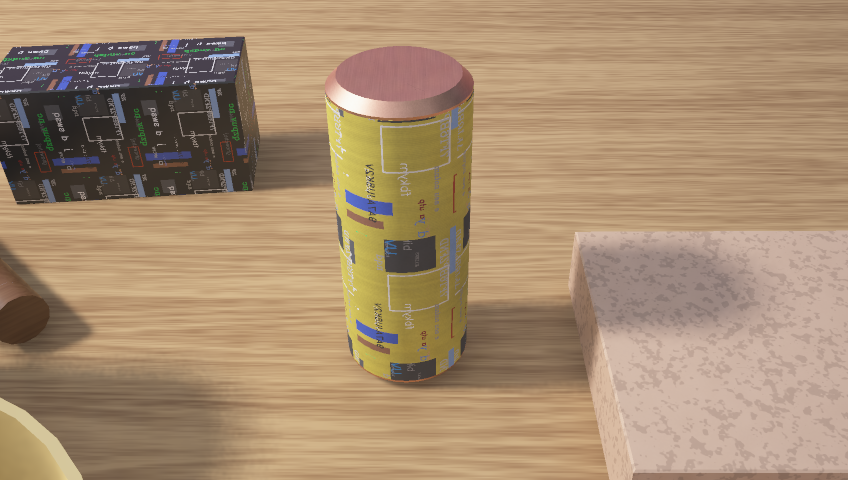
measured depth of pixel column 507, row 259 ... 0.41 m
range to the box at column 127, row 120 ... 0.43 m
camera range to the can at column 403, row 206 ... 0.28 m
